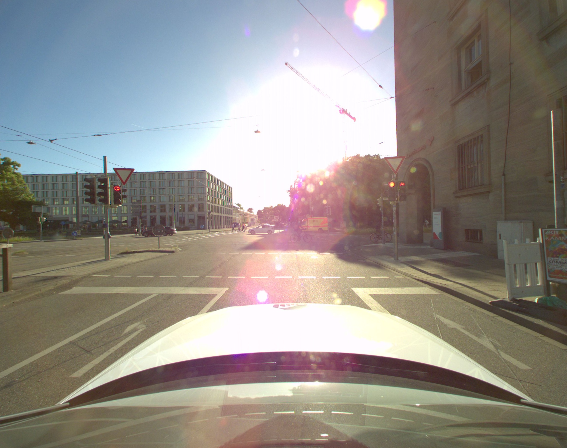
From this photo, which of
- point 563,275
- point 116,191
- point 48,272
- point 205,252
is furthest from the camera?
point 205,252

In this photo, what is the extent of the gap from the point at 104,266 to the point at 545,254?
1197 centimetres

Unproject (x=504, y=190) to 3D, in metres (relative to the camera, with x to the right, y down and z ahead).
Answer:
(7.47, -1.11, 7.29)

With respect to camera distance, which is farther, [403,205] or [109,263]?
[403,205]

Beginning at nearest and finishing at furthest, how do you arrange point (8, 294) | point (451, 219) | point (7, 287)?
1. point (8, 294)
2. point (7, 287)
3. point (451, 219)

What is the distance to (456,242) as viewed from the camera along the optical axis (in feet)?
31.1

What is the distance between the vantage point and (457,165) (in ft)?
30.5

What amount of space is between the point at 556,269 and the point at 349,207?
40.9m

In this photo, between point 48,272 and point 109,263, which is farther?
point 109,263

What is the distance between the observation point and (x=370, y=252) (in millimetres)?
10952

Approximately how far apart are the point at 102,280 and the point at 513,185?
42.9ft

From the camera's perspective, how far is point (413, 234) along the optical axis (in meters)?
13.5

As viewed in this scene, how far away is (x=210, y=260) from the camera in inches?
361

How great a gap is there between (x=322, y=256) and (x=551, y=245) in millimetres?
7531

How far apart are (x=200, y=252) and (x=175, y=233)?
24.6m

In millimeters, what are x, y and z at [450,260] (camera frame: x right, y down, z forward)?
(5895, 1344, 7695)

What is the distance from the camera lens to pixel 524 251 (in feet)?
12.1

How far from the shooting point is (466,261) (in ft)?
23.4

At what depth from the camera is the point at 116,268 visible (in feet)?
24.5

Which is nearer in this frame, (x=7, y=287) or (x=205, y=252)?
(x=7, y=287)

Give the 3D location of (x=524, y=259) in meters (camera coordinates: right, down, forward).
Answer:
(4.12, 0.64, 3.69)

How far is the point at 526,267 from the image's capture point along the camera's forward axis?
3.69 metres

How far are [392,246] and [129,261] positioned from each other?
13121 millimetres
